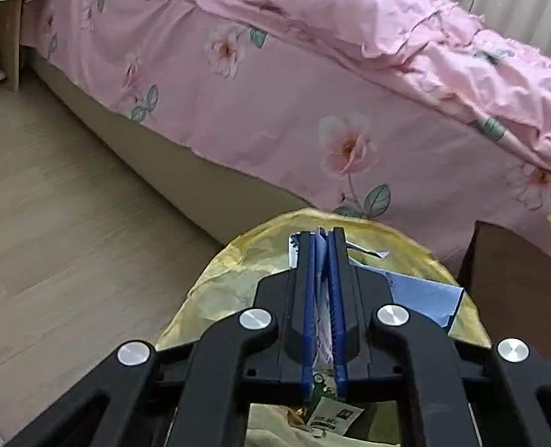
[INFO] closer to camera (the point at (68, 68) vs the point at (392, 125)): point at (392, 125)
[INFO] depth at the point at (142, 135) (meters): 0.95
[INFO] estimated depth of the point at (83, 70) (meters): 1.00
